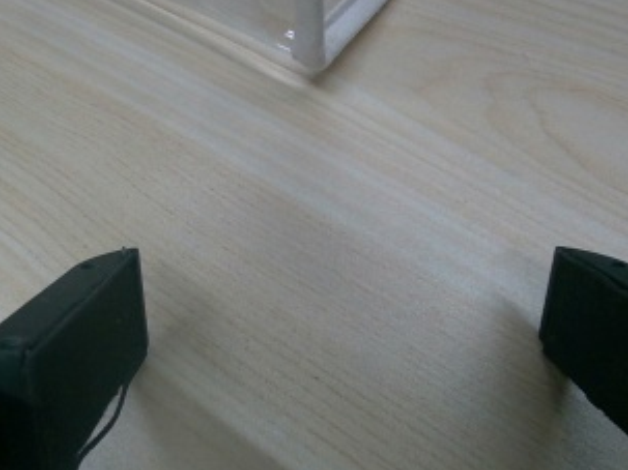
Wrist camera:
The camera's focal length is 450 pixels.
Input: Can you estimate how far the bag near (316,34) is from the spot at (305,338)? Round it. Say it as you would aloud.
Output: Eight centimetres.
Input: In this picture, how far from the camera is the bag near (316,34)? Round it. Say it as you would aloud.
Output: Twelve centimetres.
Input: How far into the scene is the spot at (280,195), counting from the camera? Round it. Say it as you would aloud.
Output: Twelve centimetres.
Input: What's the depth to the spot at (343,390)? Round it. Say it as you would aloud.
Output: Ten centimetres.
